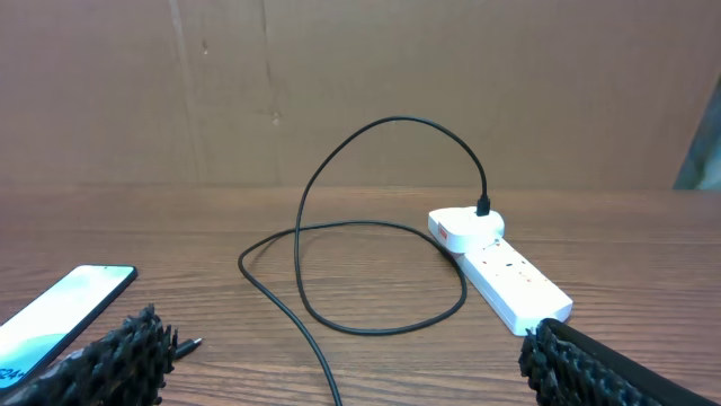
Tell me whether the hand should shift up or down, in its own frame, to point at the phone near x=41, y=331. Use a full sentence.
For pointing at the phone near x=41, y=331, the required vertical shift in the tool frame is down.
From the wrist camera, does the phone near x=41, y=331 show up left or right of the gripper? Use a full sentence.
Horizontally, the phone near x=41, y=331 is offset from the gripper to the left.
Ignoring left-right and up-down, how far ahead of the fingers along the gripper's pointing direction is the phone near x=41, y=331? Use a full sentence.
Along the tool axis, the phone near x=41, y=331 sits beyond the tool tip by 17.9 cm.
